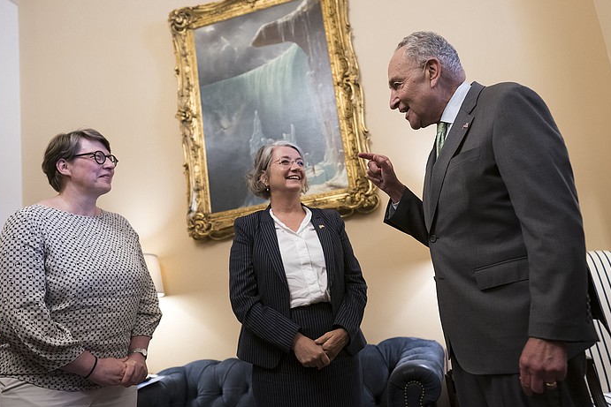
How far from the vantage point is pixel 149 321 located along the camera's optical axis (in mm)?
2480

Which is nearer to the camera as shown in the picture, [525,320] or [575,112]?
[525,320]

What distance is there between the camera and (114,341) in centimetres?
224

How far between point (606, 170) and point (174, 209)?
9.98ft

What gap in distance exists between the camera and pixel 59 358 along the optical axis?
2.02 metres

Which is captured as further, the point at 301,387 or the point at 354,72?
the point at 354,72

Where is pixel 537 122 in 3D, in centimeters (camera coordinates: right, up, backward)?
(62, 22, -148)

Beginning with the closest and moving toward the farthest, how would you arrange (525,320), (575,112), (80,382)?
(525,320), (80,382), (575,112)

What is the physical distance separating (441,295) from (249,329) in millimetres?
920

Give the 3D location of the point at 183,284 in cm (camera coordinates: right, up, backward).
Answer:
(-91, -61, -421)

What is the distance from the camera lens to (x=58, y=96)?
489cm

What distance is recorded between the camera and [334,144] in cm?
397

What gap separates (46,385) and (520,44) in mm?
3377

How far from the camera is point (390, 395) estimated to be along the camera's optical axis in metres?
2.65

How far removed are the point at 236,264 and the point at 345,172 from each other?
168 cm

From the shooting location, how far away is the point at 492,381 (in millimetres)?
1499

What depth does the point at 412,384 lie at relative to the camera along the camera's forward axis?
262cm

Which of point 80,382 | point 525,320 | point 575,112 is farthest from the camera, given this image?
point 575,112

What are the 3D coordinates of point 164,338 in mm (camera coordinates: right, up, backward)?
(-1055, -1010, -4192)

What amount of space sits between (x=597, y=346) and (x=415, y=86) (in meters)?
1.95

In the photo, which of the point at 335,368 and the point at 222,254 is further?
the point at 222,254

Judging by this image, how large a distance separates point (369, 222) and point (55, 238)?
2176mm

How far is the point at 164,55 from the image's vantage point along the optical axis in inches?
182
